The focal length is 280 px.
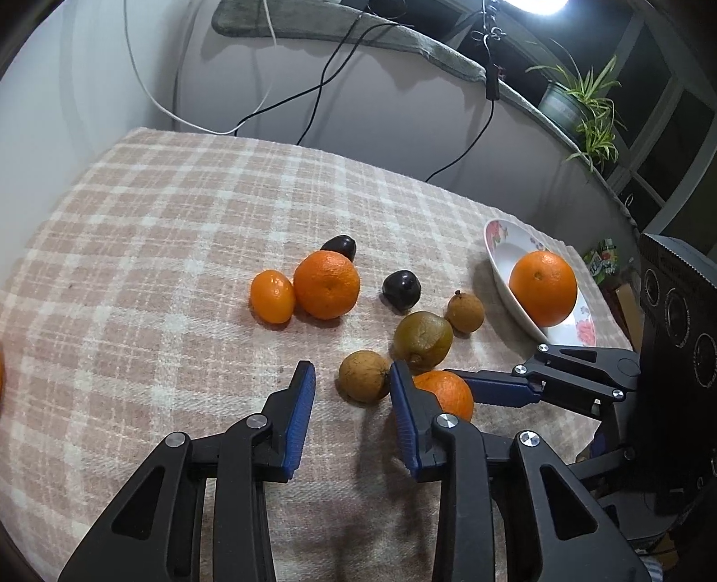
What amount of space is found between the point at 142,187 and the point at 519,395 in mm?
298

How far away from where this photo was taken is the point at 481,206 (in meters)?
0.366

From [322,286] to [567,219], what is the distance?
0.801 m

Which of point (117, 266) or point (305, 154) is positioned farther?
point (305, 154)

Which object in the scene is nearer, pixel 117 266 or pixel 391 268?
pixel 117 266

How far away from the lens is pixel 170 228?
15.2 cm

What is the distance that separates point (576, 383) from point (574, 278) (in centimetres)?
12.1

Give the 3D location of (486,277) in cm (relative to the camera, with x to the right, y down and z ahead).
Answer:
(12.5, -1.3, 25.1)

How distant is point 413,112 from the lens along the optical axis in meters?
0.391

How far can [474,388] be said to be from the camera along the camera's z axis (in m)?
0.132

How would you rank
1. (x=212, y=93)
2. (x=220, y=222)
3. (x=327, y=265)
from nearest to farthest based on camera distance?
(x=327, y=265), (x=220, y=222), (x=212, y=93)

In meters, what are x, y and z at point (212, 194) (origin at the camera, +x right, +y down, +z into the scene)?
(-0.113, -0.075, 0.185)

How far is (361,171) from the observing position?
286 millimetres

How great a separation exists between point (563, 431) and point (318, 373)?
21.0 cm

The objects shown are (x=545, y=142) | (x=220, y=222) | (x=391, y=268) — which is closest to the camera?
(x=220, y=222)

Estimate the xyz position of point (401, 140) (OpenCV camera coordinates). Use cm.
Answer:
(7.7, -26.6, 43.6)

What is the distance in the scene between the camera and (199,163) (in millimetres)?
203

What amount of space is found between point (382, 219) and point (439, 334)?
0.429 ft

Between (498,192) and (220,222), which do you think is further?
(498,192)

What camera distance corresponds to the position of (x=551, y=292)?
0.177m

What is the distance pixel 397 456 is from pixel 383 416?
0.023 meters

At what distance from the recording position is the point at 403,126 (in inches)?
16.25

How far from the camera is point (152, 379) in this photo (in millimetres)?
97
